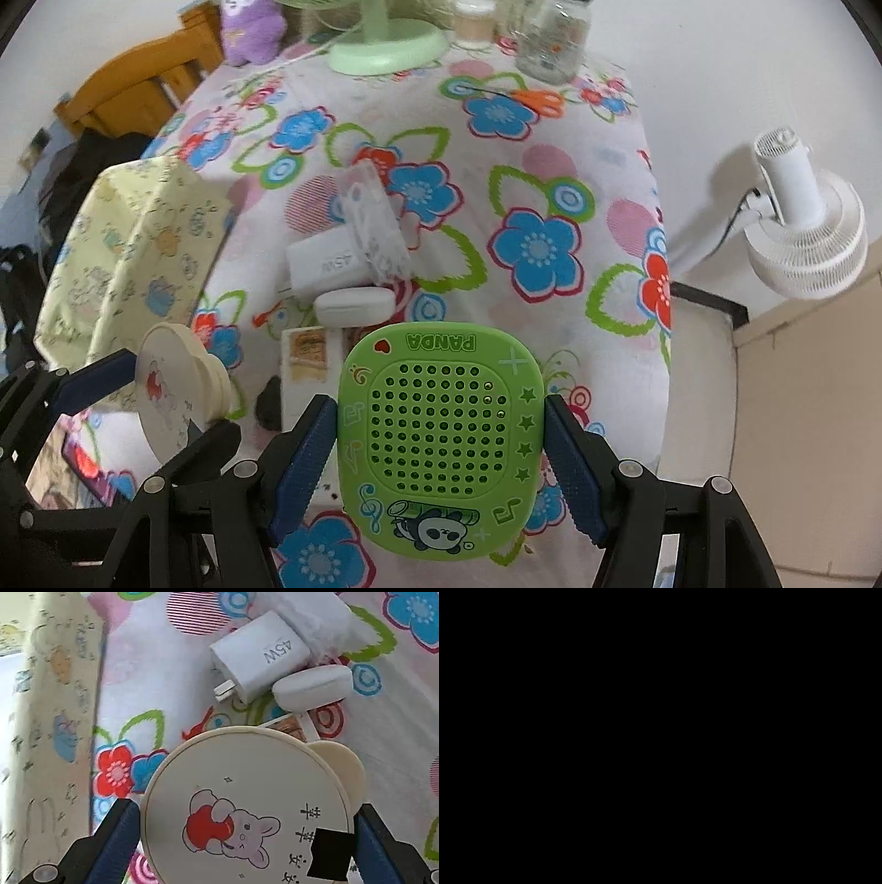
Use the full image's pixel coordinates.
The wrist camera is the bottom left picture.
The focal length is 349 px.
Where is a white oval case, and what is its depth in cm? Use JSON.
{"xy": [312, 687], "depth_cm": 21.8}
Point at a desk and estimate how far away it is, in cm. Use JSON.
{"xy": [181, 613], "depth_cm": 28.2}
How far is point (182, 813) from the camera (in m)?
0.115
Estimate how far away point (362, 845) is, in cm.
10.1
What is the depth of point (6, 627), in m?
0.222
